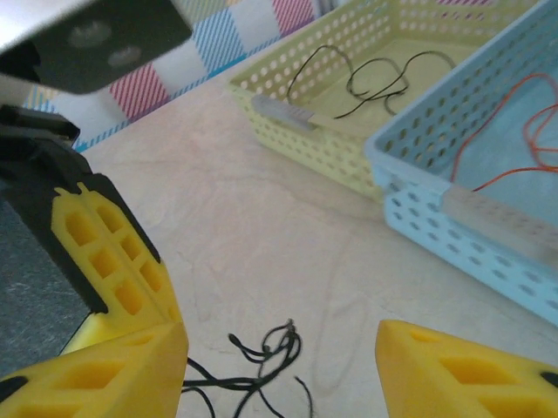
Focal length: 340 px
* **gripper lateral delta to the blue basket at column 497, row 232:** Right by 10.3 cm.
* **forward distance from the gripper tips along the gripper's pointing direction to the blue basket at column 497, row 232:** 7.2 cm.
